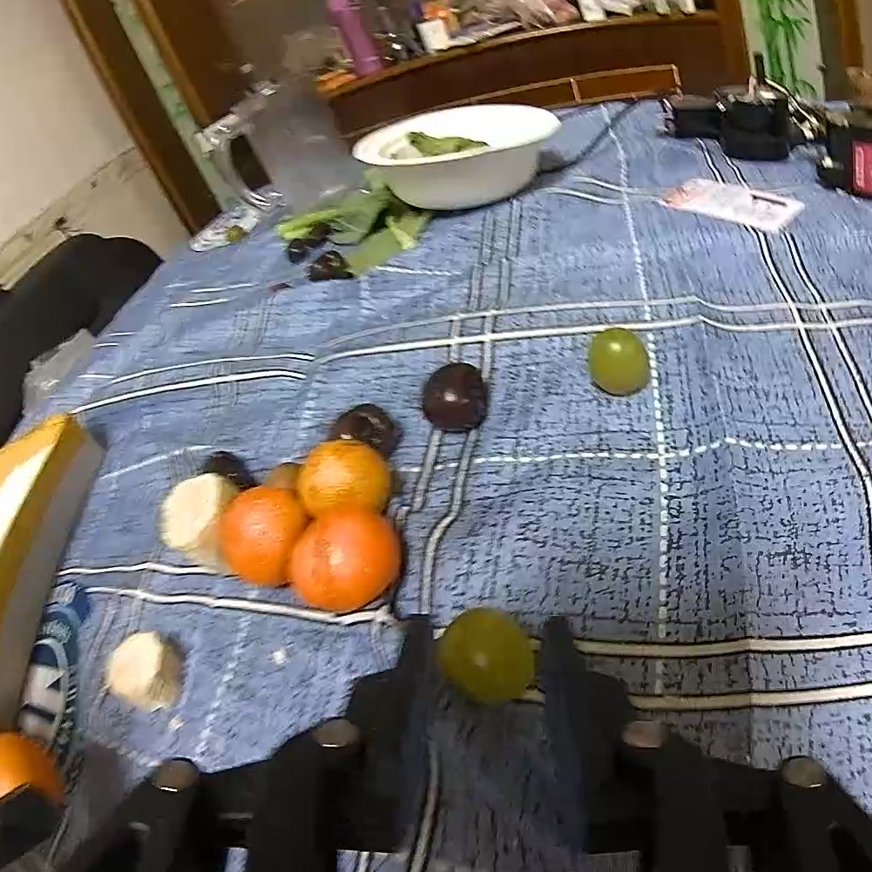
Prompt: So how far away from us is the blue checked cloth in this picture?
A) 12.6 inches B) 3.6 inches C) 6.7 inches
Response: C

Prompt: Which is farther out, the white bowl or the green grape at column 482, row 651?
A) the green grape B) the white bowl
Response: B

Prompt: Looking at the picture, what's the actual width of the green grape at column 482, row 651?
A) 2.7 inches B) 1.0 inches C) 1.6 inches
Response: B

